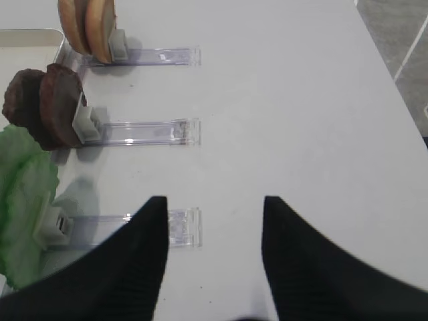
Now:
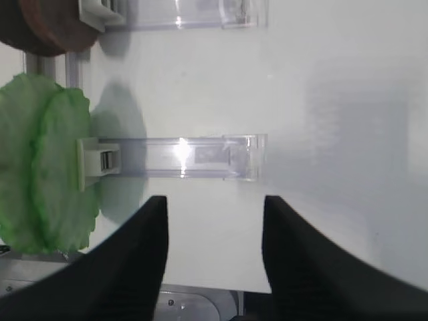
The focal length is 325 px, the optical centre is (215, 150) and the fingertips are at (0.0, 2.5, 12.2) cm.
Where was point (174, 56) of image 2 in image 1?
[133, 161]
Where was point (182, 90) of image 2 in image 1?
[136, 182]
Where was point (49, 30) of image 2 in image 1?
[54, 115]
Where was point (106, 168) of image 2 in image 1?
[59, 229]
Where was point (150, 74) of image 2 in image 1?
[112, 172]
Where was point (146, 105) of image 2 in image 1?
[104, 193]
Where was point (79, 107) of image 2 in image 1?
[52, 173]
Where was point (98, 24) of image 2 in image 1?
[81, 136]
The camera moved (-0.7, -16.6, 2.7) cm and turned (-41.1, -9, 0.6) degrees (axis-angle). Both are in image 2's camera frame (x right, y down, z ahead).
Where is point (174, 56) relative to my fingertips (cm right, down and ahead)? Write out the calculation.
Same point in image 1: (133, 161)
Lens distortion: small
Corrected for the turn = (133, 161) rotated by (41.1, 9, -0.6) degrees = (171, -110)
Shift in y = -110 - 56 = -166 px
Pixels from centre = -110 - 150 = -260 px
Depth = (focal length * move down - pixels from centre * move ahead) / shift = (325 * (-16.6) - (-260) * 2.7) / (-166) = (-5395 - (-702)) / (-166) = -4693 / (-166) = 28.3 cm
Right of the camera = (x - centre x) * depth / focal length = (174 - 215) * 28.3 / 325 = -3.6 cm
Down from the camera = (y - centre y) * depth / focal length = (56 - 150) * 28.3 / 325 = -8.2 cm
Offset = (right, down, depth) - fingertips = (-3.6, -8.2, 28.3) - (0.0, 2.5, 12.2) = (-3.6, -10.7, 16.1) cm
Between the fingers? no
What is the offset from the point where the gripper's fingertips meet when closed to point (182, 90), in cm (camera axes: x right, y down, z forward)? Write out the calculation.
Same point in image 1: (136, 182)
Lens distortion: small
Corrected for the turn = (136, 182) rotated by (41.1, 9, -0.6) degrees = (179, -78)
Shift in y = -78 - 90 = -168 px
Pixels from centre = -78 - 150 = -228 px
Depth = (focal length * move down - pixels from centre * move ahead) / shift = (325 * (-16.6) - (-228) * 2.7) / (-168) = (-5395 - (-615.6)) / (-168) = -4779.4 / (-168) = 28.4 cm
Right of the camera = (x - centre x) * depth / focal length = (182 - 215) * 28.4 / 325 = -2.9 cm
Down from the camera = (y - centre y) * depth / focal length = (90 - 150) * 28.4 / 325 = -5.2 cm
Offset = (right, down, depth) - fingertips = (-2.9, -5.2, 28.4) - (0.0, 2.5, 12.2) = (-2.9, -7.7, 16.2) cm
Between the fingers? no
